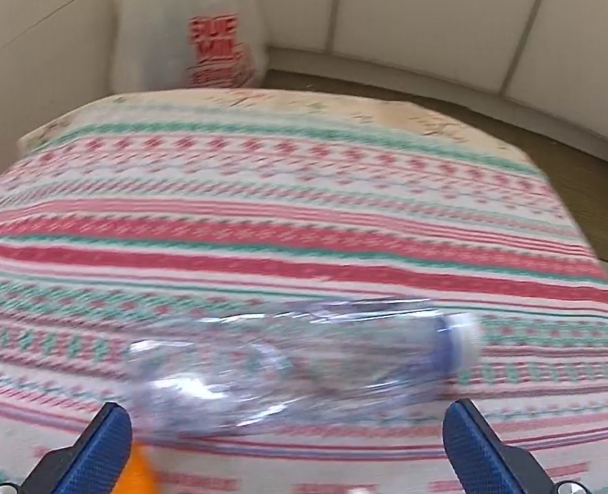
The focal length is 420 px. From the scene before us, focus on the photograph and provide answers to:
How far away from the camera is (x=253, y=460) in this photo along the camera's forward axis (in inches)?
7.40

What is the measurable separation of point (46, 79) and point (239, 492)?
0.623 metres

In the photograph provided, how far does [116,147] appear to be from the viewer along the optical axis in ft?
1.088

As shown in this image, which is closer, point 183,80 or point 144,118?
point 144,118

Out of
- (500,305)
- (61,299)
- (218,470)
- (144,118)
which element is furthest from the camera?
(144,118)

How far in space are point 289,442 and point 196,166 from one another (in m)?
0.218

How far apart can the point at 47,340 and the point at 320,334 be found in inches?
6.43

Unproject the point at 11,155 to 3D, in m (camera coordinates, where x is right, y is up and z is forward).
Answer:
(-0.408, 0.141, 0.482)

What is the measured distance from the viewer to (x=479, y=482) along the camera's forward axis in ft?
0.263

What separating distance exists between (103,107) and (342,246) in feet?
0.926

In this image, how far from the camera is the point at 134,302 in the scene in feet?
0.783

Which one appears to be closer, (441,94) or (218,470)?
(218,470)

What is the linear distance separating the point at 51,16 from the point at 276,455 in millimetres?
649

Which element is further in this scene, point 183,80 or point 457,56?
point 457,56

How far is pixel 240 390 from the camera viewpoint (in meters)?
0.173

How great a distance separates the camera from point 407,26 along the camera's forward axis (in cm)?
77.0

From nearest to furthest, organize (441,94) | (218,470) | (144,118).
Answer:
(218,470), (144,118), (441,94)

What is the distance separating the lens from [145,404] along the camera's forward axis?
0.162m

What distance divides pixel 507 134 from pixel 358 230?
30.91 inches

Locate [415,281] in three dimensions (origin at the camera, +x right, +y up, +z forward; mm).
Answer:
(73, -22, 271)

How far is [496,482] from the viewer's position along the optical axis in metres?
0.074

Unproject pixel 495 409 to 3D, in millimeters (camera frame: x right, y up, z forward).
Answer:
(113, -91, 214)

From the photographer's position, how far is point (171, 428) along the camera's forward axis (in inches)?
6.53
